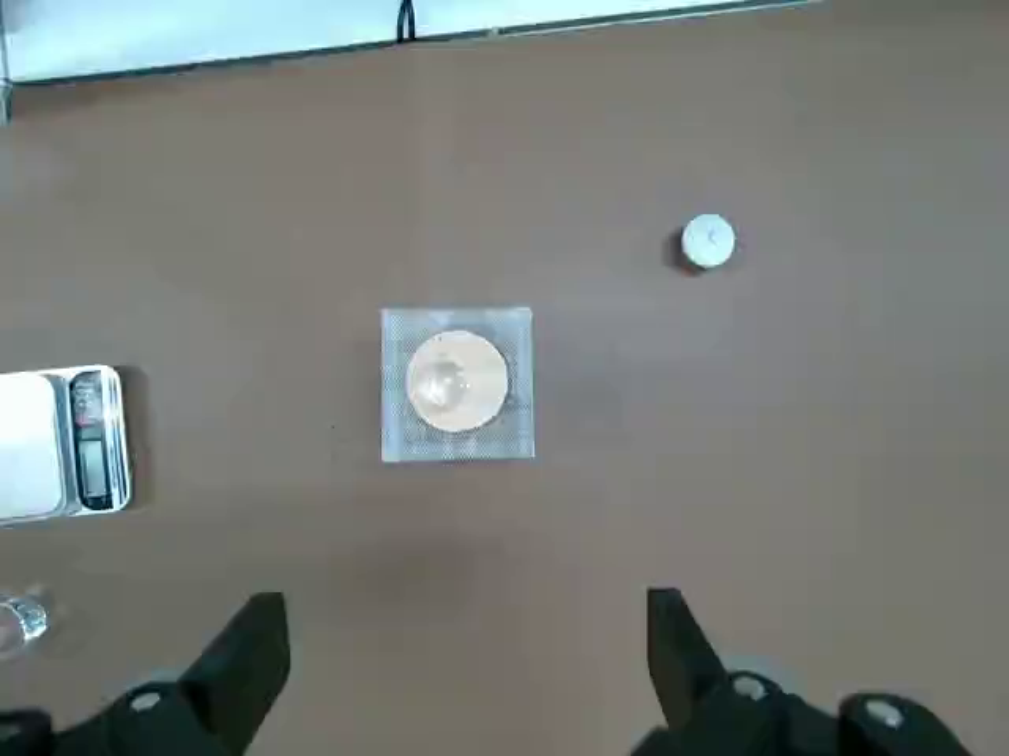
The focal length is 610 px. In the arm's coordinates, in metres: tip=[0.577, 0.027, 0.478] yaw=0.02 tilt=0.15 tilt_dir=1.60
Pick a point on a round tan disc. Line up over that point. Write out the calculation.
Round tan disc: at (457, 374)
Spot straight below the gripper: (498, 459)
Error right in the picture ~ -0.033 m
Error up in the picture ~ 0.071 m
Picture right, in the arm's axes = (cos(yaw), sin(yaw)) = (cos(0.02), sin(0.02)) = (1.000, 0.020)
Picture up, in the arm's axes = (-sin(yaw), cos(yaw)) = (-0.020, 1.000)
Move = error right * picture right + error up * picture up = -0.033 * (1.000, 0.020) + 0.071 * (-0.020, 1.000) = (-0.034, 0.070) m
Goal = tip + move = (0.577, 0.027) + (-0.034, 0.070) = (0.543, 0.097) m
Length of the move = sqrt((-0.034)**2 + 0.070**2) = 0.078 m
Already lined up (within 0.02 m)? 0.078 >= 0.02, so no
